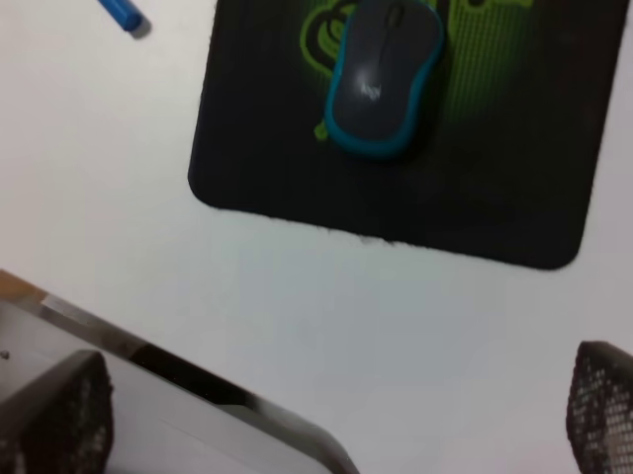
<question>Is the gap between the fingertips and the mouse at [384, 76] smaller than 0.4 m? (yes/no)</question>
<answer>yes</answer>
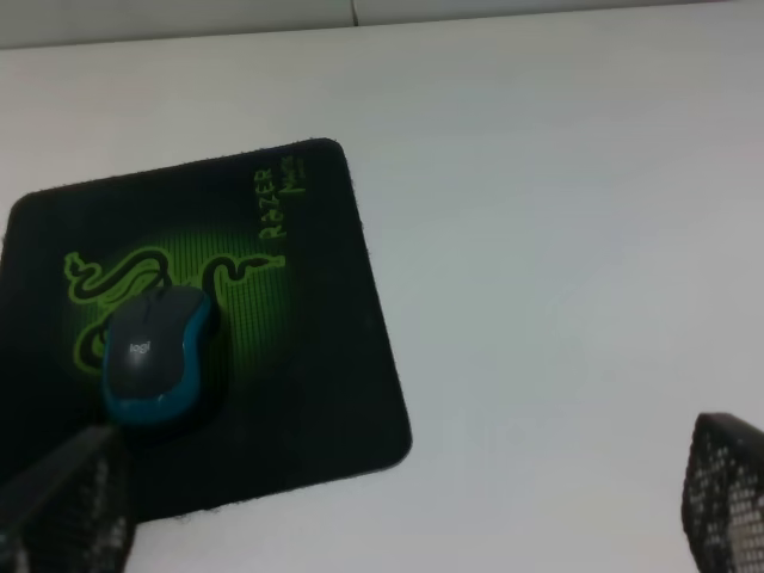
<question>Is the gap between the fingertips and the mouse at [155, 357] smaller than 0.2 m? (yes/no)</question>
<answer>no</answer>
